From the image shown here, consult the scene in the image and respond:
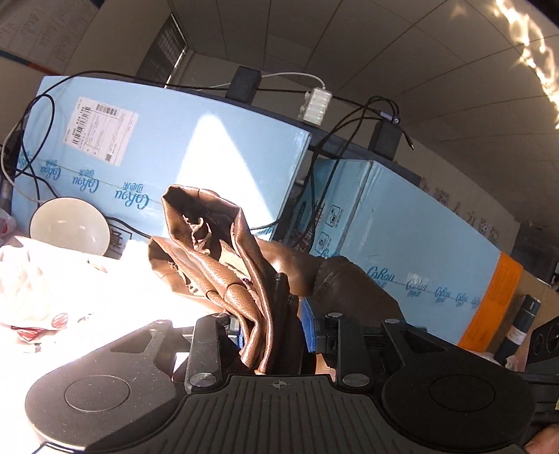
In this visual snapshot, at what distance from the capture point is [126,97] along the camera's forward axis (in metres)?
0.26

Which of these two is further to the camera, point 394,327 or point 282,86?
point 282,86

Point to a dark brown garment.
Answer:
(224,259)

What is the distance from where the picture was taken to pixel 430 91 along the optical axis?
2.24 metres

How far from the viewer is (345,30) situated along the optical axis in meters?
1.85

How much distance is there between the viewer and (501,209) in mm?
4109

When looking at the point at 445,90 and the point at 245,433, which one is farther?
the point at 445,90

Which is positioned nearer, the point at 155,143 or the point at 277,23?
the point at 155,143

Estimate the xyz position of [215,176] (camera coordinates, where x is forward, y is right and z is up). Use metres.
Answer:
(0.284, -0.075, 0.073)

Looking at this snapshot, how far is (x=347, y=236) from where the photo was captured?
305 millimetres

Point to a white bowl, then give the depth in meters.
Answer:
(70, 227), 0.250 meters

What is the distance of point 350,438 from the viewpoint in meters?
0.04

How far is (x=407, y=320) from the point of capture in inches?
15.07

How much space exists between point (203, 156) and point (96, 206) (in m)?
0.17

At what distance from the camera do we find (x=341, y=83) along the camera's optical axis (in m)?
3.07

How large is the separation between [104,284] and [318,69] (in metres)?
3.60

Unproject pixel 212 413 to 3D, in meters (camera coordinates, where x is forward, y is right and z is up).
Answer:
(0.049, -0.016, -0.040)

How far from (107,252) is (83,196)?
0.09m

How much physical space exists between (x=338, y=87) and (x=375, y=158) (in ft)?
11.89
